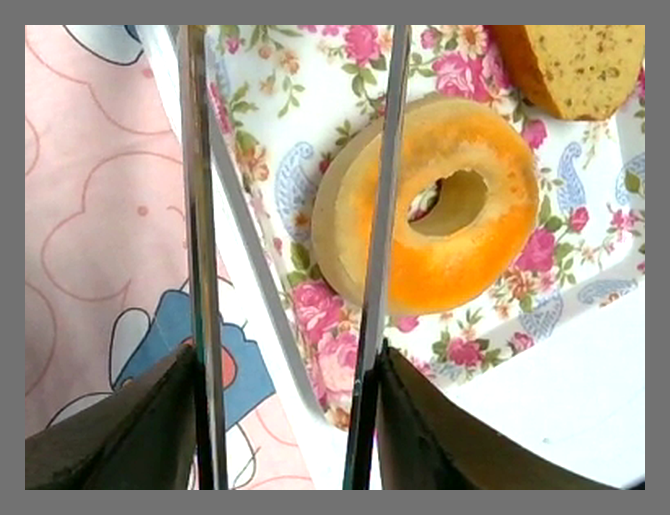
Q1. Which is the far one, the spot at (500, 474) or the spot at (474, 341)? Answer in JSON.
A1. {"answer": "spot at (474, 341)"}

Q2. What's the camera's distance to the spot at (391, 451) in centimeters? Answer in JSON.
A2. {"answer_cm": 12}

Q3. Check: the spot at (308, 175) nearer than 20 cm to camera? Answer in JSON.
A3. {"answer": false}

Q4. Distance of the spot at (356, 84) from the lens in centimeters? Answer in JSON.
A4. {"answer_cm": 27}

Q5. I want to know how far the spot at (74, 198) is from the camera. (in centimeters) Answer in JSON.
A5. {"answer_cm": 23}

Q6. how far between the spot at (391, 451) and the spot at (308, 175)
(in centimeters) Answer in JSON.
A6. {"answer_cm": 16}

